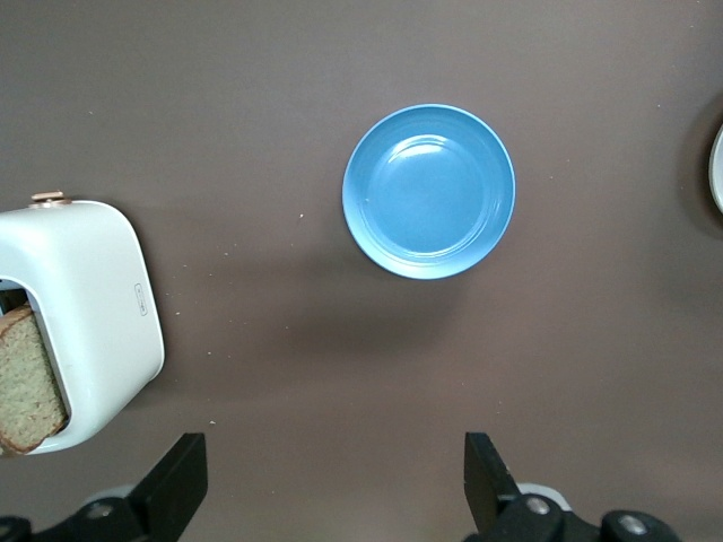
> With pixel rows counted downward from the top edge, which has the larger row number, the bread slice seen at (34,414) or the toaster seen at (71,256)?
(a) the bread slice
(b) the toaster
a
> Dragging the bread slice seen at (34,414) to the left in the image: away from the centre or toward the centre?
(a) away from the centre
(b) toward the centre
a
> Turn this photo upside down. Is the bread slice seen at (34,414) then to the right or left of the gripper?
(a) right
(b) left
a
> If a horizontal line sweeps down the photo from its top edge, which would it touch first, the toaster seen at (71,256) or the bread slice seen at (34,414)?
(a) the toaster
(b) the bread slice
a
